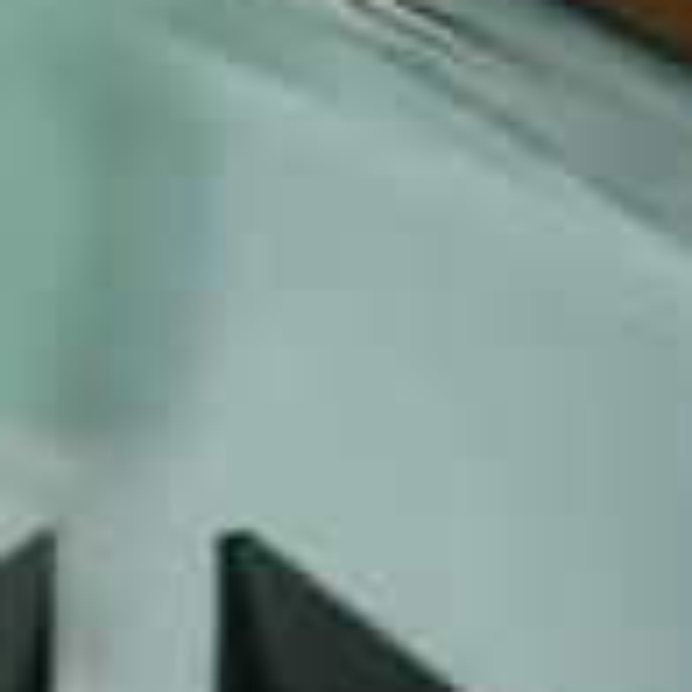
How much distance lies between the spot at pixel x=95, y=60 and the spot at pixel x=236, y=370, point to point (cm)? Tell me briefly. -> About 9.1 centimetres, straight-line.
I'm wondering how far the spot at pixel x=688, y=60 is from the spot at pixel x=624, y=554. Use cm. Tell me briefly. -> Looks like 12.3 centimetres.
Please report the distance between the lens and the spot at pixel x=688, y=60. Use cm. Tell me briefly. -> It's roughly 39.8 centimetres from the lens.
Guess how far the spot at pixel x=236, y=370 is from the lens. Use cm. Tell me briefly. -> I'd estimate 42.9 centimetres.
